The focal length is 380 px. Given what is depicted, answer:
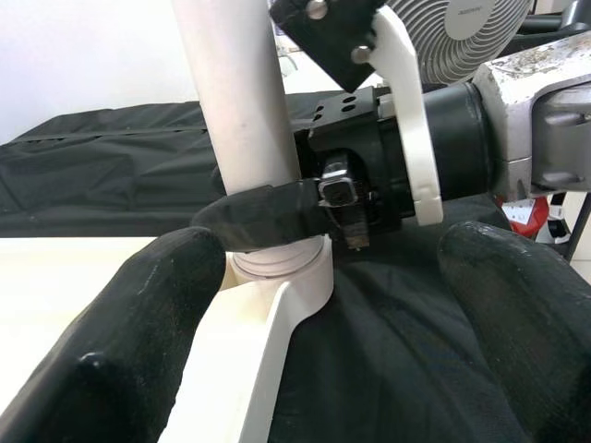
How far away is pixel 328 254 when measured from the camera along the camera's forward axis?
197 mm

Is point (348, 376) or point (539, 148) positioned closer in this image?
point (539, 148)

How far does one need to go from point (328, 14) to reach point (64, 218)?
30.8 cm

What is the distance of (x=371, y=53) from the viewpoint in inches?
4.63

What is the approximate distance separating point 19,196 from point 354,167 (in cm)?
37.5

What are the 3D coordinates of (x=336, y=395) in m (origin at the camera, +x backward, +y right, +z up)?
(-0.164, 0.017, -0.075)

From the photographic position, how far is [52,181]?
1.264ft

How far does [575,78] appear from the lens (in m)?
0.118

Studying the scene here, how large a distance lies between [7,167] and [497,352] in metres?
0.524

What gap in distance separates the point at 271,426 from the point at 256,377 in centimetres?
2.9

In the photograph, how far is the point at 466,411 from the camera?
15.0 cm

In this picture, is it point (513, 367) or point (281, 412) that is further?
point (281, 412)

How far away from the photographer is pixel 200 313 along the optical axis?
85 mm

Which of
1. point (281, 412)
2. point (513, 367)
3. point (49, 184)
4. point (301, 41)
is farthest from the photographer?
point (49, 184)

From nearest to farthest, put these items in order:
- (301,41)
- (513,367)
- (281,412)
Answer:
(513,367), (301,41), (281,412)

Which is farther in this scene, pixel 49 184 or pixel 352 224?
pixel 49 184

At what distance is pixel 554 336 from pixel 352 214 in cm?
8.6

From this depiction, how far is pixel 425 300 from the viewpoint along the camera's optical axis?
198 millimetres

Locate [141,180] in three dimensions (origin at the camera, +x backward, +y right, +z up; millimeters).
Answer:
(-361, -151, 42)

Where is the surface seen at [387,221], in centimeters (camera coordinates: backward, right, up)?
(-15.4, 3.7, 0.1)

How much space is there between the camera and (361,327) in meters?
0.192

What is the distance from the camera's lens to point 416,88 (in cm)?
11.9

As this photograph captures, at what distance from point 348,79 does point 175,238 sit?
3.32 inches
